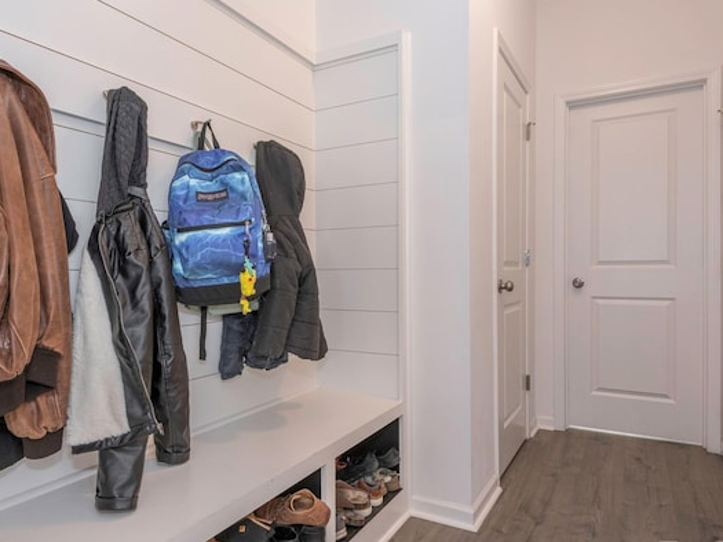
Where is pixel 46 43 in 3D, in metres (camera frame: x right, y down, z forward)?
(-0.77, -0.56, 1.20)

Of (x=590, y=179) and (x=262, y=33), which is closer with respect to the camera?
(x=262, y=33)

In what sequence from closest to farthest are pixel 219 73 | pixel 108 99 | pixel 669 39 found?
1. pixel 108 99
2. pixel 219 73
3. pixel 669 39

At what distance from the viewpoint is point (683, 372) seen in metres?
2.62

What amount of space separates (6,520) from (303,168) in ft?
4.92

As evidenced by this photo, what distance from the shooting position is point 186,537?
38.8 inches

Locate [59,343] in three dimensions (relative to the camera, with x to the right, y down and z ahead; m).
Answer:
(-0.62, 0.15, 0.99)

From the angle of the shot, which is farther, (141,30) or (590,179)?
(590,179)

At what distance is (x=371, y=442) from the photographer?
2.02 m

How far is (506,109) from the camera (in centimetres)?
233

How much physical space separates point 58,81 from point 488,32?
1638mm

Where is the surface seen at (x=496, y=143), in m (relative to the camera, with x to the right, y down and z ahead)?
(0.60, -0.56, 2.14)

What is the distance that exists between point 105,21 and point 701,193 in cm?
283

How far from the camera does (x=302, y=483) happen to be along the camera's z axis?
5.08 feet

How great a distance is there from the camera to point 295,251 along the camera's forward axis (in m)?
1.69

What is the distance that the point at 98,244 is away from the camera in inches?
45.3

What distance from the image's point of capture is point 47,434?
39.8 inches

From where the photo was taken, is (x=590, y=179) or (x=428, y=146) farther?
(x=590, y=179)

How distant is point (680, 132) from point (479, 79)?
1.45 meters

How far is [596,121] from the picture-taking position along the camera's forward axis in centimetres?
286

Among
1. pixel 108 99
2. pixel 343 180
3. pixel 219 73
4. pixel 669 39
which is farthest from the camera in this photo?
pixel 669 39

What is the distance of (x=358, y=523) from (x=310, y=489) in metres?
0.25

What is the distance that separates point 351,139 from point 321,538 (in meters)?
1.52
